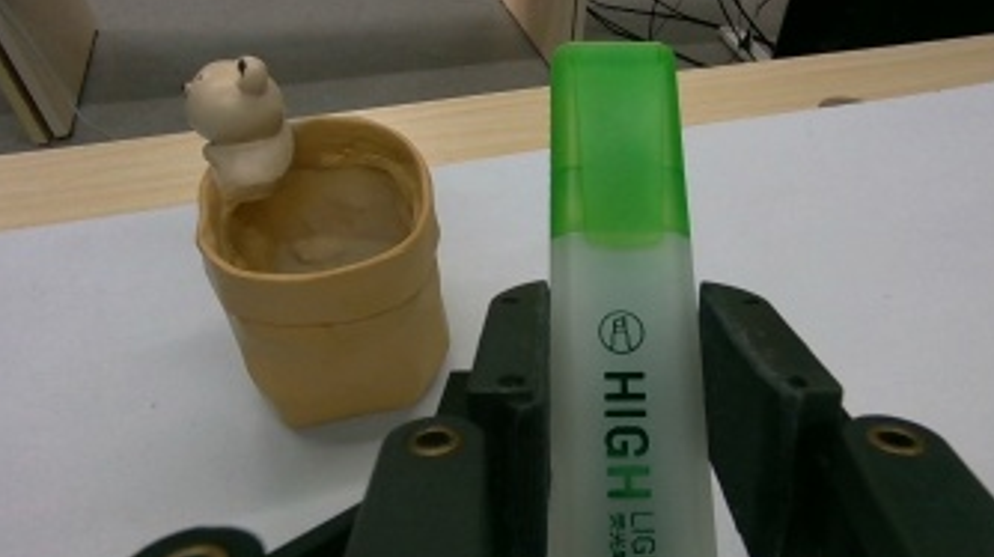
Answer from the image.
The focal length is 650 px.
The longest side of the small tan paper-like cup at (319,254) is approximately 4 inches.
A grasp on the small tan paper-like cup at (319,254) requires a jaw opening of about 2 inches.
